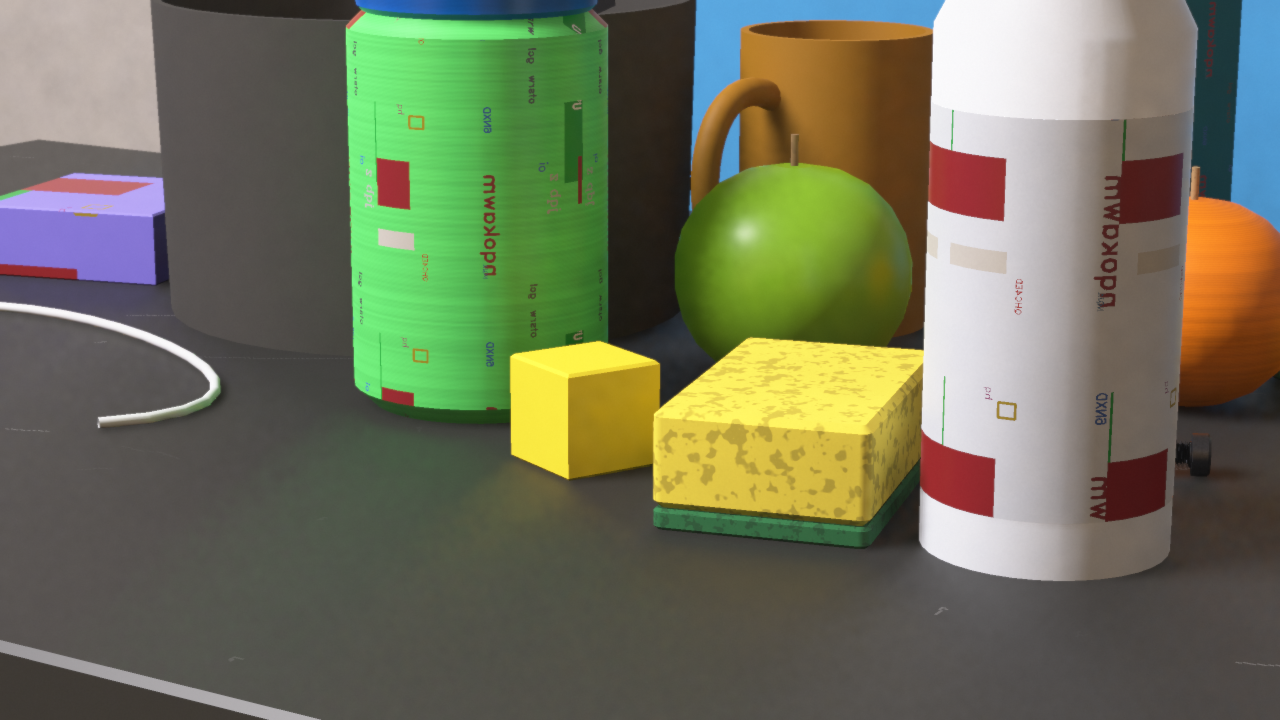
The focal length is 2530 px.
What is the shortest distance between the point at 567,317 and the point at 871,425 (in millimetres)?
152

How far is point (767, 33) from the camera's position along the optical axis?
923 mm

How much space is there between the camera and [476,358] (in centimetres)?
77.2

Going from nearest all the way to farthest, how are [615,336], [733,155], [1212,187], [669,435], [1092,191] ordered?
1. [1092,191]
2. [669,435]
3. [615,336]
4. [1212,187]
5. [733,155]

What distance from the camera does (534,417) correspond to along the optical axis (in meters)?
0.732

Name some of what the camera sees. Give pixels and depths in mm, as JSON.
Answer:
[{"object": "block", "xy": [584, 409], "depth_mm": 719}]

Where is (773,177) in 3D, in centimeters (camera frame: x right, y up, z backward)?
(4.3, 5.8, -81.0)

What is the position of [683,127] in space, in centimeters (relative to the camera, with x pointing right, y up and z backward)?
(1.6, 8.4, -92.1)

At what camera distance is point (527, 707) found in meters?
0.552

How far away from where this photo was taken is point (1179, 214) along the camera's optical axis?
0.629 meters

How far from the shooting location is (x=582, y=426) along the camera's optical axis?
0.720 metres

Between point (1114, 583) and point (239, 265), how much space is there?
368mm

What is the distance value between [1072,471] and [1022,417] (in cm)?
1.8

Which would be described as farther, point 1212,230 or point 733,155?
point 733,155

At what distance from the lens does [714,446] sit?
666 millimetres

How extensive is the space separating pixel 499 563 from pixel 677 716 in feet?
0.375

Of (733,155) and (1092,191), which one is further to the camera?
(733,155)

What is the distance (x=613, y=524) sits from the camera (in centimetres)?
68.2
